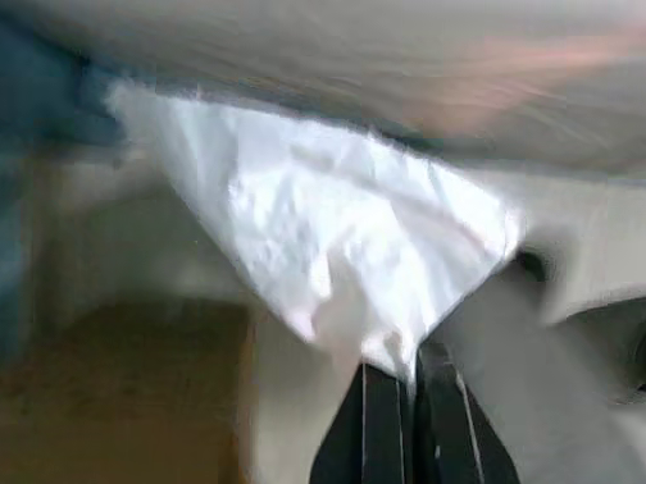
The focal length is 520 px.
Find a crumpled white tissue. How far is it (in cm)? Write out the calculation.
Position in the image: (337, 240)
Edges: (261, 297), (332, 126)
Size in the image = √((332 − 261)² + (297 − 126)²) = 185 px
Real size ≈ 3.8 cm
Depth = focal length × real size ÷ size in the image = 520 × 3.8 ÷ 185 = 10.7 cm
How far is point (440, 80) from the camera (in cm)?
34.4
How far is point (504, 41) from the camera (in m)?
0.28
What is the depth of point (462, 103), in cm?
37.3
